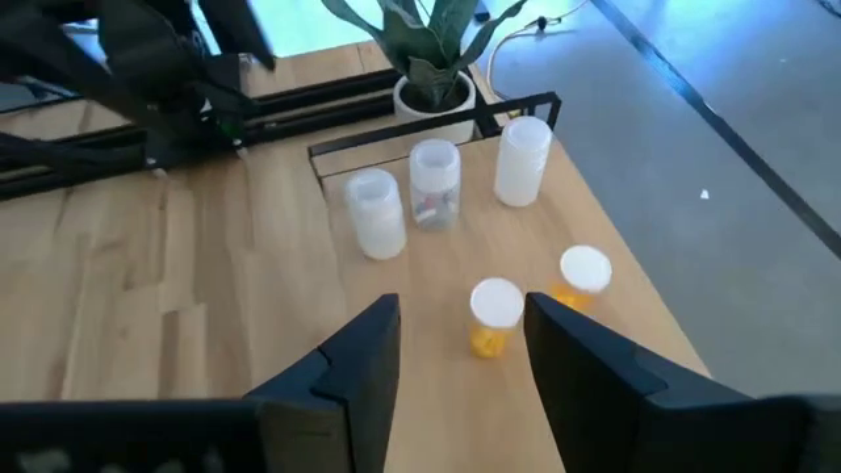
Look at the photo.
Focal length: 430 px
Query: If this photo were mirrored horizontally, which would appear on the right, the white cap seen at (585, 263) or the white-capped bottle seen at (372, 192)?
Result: The white-capped bottle
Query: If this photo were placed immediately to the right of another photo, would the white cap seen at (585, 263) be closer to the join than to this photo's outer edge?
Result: No
